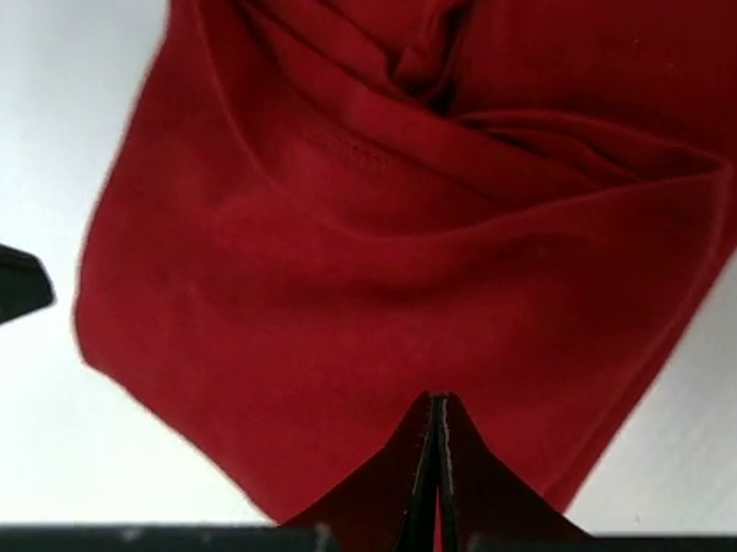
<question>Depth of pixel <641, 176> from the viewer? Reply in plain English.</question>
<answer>The photo places pixel <641, 176> at a depth of 17.9 centimetres.</answer>
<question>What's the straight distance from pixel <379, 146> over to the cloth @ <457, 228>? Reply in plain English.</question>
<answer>Between pixel <379, 146> and the cloth @ <457, 228>, the distance is 3.4 centimetres.</answer>
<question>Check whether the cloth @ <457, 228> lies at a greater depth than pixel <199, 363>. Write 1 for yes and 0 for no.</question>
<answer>0</answer>
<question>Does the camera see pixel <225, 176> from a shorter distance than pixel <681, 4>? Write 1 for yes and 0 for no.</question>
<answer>0</answer>
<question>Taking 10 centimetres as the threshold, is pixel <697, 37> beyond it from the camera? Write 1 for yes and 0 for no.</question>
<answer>1</answer>
